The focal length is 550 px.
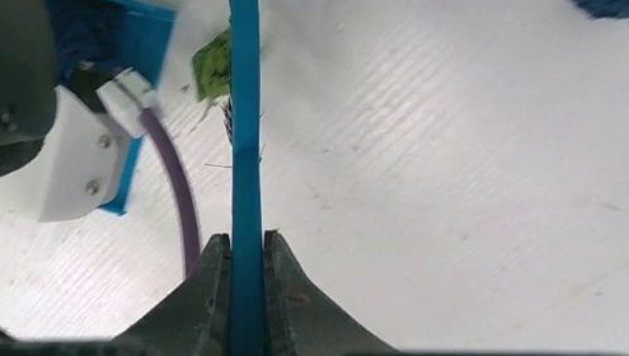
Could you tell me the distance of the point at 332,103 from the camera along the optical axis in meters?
0.30

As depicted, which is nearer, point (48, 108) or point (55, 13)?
point (48, 108)

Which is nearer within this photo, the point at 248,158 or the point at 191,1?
the point at 248,158

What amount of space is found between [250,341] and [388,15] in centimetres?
22.4

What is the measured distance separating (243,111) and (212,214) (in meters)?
0.22

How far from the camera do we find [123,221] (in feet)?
1.10

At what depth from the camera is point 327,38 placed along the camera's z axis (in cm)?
29.0

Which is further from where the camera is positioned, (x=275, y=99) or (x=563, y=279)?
(x=563, y=279)

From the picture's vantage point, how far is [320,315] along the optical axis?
0.289ft

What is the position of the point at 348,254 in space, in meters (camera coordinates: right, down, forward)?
(0.020, 0.047, 0.339)

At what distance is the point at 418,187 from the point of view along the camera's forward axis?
32.1cm

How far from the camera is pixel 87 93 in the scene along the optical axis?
206mm

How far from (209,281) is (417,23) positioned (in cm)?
22.1

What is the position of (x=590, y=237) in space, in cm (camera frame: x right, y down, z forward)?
(15.5, 3.4, 32.9)

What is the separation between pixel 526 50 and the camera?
0.953ft

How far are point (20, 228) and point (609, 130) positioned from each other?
35.2 centimetres

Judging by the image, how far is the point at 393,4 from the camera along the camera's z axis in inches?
11.14
